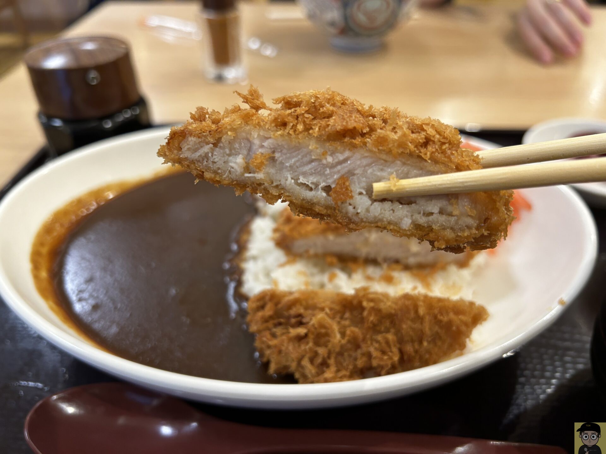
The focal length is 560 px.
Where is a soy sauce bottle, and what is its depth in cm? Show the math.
Pixel: (85, 90)
Endpoints: (38, 45), (128, 132)
Span in pixels = √((128 − 38)² + (132 − 45)²) = 125 px
Actual span ≈ 7.0 cm
Depth = focal length × actual span ÷ span in pixels = 560 × 7.0 ÷ 125 = 31.4 cm
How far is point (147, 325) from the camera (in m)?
0.231
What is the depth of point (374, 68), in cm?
45.6
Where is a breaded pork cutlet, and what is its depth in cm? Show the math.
Pixel: (340, 164)
Endpoints: (175, 128), (509, 210)
Span in pixels = √((509 − 175)² + (210 − 128)²) = 344 px
Actual span ≈ 11.2 cm
Depth = focal length × actual span ÷ span in pixels = 560 × 11.2 ÷ 344 = 18.2 cm
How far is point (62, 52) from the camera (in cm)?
30.7
